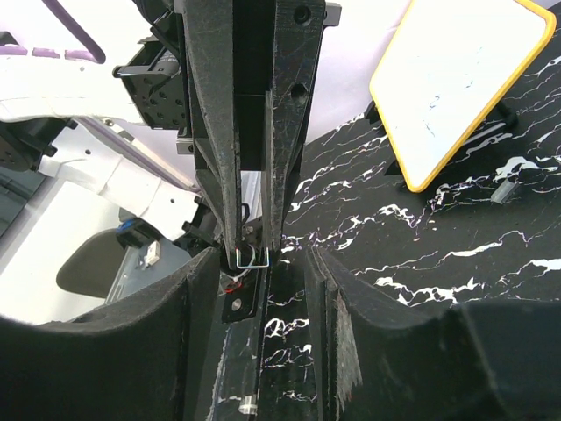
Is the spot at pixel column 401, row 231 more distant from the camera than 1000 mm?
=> no
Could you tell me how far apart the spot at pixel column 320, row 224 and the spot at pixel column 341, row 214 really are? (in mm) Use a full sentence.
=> A string stretched from the spot at pixel column 320, row 224 to the spot at pixel column 341, row 214 would measure 38 mm.
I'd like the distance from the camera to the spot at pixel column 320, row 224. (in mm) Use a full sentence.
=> The depth of the spot at pixel column 320, row 224 is 541 mm.
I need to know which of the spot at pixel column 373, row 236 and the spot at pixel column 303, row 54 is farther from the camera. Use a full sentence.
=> Between the spot at pixel column 303, row 54 and the spot at pixel column 373, row 236, the one that lies farther from the camera is the spot at pixel column 373, row 236.
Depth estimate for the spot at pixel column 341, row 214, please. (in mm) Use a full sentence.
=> The depth of the spot at pixel column 341, row 214 is 523 mm.
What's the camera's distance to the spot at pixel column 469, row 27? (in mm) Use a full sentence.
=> Looking through the camera, the spot at pixel column 469, row 27 is about 383 mm away.
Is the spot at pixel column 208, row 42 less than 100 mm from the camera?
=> no
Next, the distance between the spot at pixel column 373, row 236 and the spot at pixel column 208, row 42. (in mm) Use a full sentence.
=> The direct distance between the spot at pixel column 373, row 236 and the spot at pixel column 208, row 42 works out to 361 mm.
